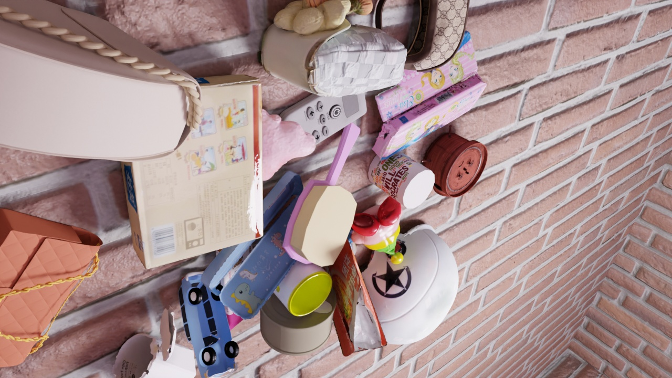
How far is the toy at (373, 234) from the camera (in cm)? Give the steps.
Edge pixels: (391, 197), (391, 262)
Physical size ~ 12.1 cm
Apparent size = 262 - 197 = 65 px
Focal length ~ 480 px
Depth = focal length * physical size / apparent size = 480 * 12.1 / 65 = 89.4 cm
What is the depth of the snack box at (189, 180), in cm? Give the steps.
Edge pixels: (196, 78), (196, 256)
Physical size ~ 20.9 cm
Apparent size = 256 - 78 = 178 px
Depth = focal length * physical size / apparent size = 480 * 20.9 / 178 = 56.4 cm
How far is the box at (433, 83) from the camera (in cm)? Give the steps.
Edge pixels: (373, 148), (479, 77)
Physical size ~ 21.5 cm
Apparent size = sqrt((479 - 373)**2 + (148 - 77)**2) = 128 px
Depth = focal length * physical size / apparent size = 480 * 21.5 / 128 = 80.6 cm
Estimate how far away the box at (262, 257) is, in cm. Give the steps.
Edge pixels: (302, 184), (212, 293)
Physical size ~ 20.8 cm
Apparent size = sqrt((302 - 212)**2 + (293 - 184)**2) = 141 px
Depth = focal length * physical size / apparent size = 480 * 20.8 / 141 = 70.8 cm
